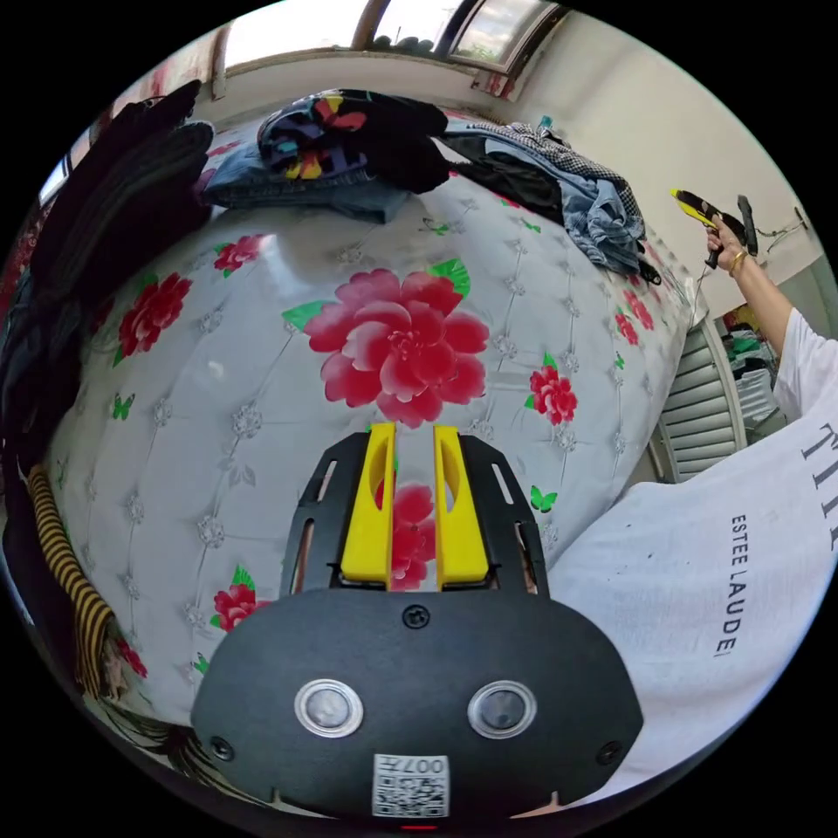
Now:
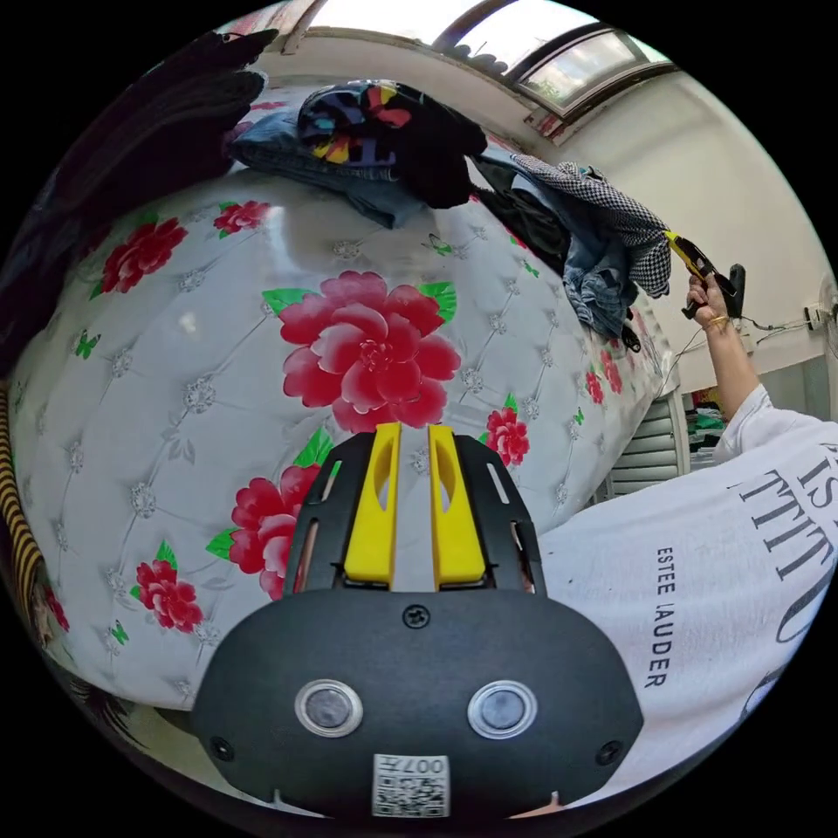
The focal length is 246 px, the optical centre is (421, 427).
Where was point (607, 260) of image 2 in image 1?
[603, 195]
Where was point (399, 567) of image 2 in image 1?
hidden
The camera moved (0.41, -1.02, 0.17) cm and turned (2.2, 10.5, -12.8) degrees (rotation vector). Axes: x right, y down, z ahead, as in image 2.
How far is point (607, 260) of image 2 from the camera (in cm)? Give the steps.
In image 1: (603, 195)
Lens distortion: too large to triangulate
Estimated depth ≈ 42.4 cm
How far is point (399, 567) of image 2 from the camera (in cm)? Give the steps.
In image 1: hidden, so can't triangulate
Estimated depth ≈ 22.3 cm
